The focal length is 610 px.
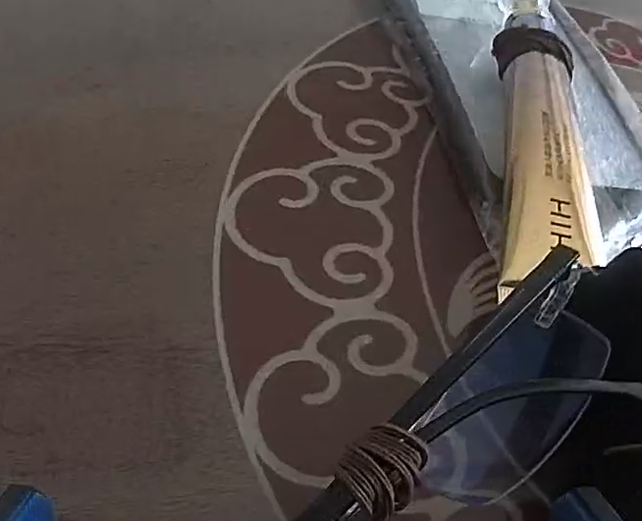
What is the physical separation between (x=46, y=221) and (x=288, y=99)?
0.298ft

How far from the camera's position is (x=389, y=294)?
0.163 m

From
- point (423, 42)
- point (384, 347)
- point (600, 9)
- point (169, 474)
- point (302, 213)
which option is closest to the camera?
point (169, 474)

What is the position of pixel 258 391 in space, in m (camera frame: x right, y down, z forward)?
(-0.015, 0.031, 0.141)

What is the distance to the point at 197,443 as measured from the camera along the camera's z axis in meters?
0.132

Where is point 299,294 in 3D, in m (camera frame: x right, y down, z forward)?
(-0.006, 0.009, 0.159)

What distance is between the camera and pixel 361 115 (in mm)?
204

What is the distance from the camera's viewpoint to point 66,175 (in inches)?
6.85

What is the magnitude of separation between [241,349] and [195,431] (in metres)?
0.024

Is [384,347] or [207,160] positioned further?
[207,160]

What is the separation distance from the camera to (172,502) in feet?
0.404

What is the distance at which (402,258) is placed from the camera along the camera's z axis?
17.1 cm

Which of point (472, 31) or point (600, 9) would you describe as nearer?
point (472, 31)

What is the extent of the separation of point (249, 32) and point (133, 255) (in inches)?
4.49

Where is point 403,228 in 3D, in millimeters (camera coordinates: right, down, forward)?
(24, -10, 177)

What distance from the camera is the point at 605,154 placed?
19.7 centimetres

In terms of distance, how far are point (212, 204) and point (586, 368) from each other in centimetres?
11.1

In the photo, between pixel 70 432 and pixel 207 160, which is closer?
pixel 70 432

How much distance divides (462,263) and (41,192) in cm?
12.7

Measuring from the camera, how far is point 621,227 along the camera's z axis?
0.179m

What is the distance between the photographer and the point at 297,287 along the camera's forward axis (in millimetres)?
160

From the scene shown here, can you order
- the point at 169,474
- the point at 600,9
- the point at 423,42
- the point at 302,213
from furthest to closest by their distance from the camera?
the point at 600,9 → the point at 423,42 → the point at 302,213 → the point at 169,474

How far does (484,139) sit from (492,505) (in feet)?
0.373
